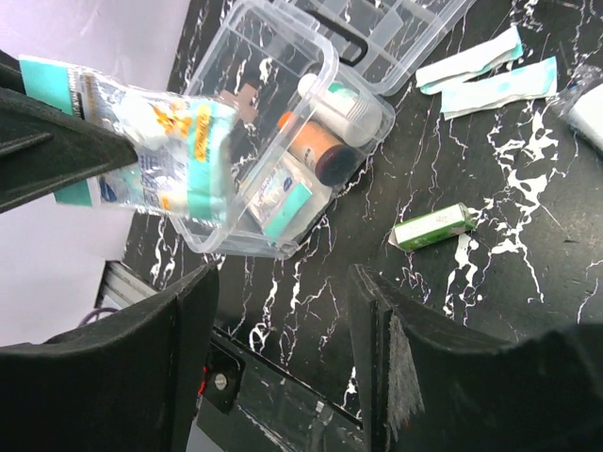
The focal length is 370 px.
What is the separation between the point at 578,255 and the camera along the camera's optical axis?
260 millimetres

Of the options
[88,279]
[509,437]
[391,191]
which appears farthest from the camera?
[88,279]

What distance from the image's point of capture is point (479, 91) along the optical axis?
316 millimetres

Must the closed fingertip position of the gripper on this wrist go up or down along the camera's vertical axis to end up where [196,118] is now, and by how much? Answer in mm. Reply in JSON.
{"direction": "up", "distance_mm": 68}

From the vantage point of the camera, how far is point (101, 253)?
689 mm

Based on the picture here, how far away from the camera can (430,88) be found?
13.57 inches

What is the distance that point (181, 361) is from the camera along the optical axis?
0.099 m

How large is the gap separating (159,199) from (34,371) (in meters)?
0.158

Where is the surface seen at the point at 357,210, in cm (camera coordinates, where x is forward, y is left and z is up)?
(38.0, -5.7, 2.0)

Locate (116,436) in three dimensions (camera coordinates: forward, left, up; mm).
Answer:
(67, 34, -38)

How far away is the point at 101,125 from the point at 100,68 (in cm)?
55.1

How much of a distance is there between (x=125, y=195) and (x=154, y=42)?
59.7 centimetres

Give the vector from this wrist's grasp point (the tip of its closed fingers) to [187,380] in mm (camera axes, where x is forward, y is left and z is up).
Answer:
(-45, 24, -26)

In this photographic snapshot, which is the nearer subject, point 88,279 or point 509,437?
point 509,437

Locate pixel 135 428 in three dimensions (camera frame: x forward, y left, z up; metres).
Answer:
(0.071, 0.032, -0.039)

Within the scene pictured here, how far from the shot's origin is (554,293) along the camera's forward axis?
0.873ft

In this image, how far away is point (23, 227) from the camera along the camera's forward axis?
0.585 m

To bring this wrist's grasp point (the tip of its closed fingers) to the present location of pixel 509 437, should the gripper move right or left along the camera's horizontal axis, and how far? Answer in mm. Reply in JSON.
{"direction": "right", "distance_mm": 34}

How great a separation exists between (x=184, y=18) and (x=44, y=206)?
41.1cm

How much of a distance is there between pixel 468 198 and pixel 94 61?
0.619 meters

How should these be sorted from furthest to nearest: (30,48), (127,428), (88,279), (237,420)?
1. (88,279)
2. (30,48)
3. (237,420)
4. (127,428)

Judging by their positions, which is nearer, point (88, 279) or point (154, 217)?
point (154, 217)

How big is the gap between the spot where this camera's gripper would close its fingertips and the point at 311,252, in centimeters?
26.0

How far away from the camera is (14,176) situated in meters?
0.166

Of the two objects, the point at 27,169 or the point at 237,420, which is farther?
the point at 237,420

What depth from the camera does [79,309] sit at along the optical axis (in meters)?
0.684

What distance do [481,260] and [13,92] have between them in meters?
0.316
